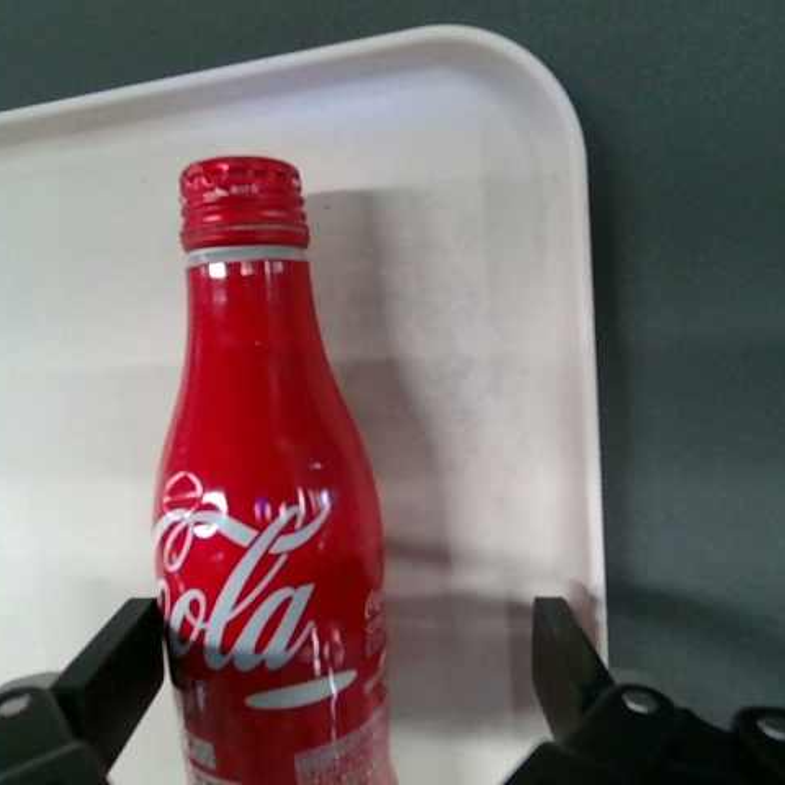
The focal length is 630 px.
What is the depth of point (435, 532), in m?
0.168
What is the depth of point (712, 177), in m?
0.148
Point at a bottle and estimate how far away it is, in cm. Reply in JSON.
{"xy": [267, 491], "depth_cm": 12.6}
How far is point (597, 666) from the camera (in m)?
0.108
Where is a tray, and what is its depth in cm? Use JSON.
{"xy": [12, 326], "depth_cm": 19.7}
